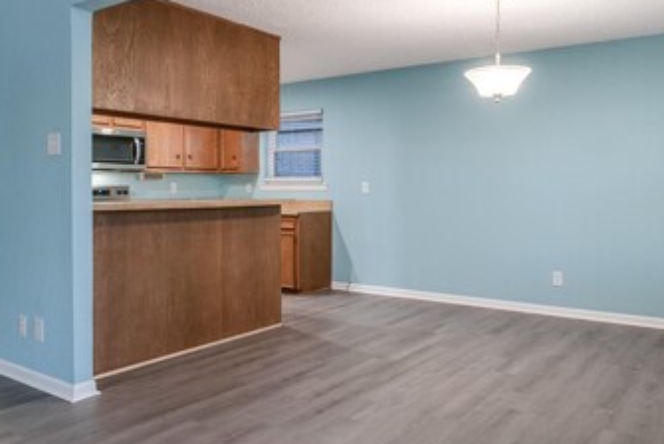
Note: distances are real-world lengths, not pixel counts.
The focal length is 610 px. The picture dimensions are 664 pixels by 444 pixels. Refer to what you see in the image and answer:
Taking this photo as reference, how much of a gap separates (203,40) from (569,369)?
339 cm

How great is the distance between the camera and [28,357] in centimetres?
356

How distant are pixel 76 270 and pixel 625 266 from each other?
4317 millimetres

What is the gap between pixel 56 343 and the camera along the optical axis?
3384 millimetres

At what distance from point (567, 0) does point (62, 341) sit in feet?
12.6

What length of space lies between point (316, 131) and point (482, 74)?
3330mm

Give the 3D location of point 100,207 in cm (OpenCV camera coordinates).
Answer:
(-138, -9, 358)

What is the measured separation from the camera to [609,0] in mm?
4131

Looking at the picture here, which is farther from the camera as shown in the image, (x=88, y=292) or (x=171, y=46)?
(x=171, y=46)

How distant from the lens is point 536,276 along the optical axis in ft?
18.6

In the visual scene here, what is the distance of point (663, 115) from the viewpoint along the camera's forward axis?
506 cm

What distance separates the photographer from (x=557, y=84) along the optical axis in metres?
5.52

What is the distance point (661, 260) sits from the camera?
16.7 feet

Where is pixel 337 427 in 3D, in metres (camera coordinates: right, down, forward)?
(0.02, 0.98, 2.98)

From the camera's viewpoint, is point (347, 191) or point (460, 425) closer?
point (460, 425)

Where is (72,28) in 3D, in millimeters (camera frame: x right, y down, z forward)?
(-1394, -1038, 3182)

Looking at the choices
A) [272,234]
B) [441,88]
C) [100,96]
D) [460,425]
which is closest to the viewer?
[460,425]

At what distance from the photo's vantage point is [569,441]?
2873 mm

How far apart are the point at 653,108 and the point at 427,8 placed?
220 centimetres

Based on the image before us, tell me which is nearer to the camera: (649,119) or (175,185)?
(649,119)

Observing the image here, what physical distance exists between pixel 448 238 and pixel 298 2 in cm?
297

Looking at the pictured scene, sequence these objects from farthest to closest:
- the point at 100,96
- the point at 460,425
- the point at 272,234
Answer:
the point at 272,234
the point at 100,96
the point at 460,425

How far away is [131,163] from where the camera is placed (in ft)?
19.1
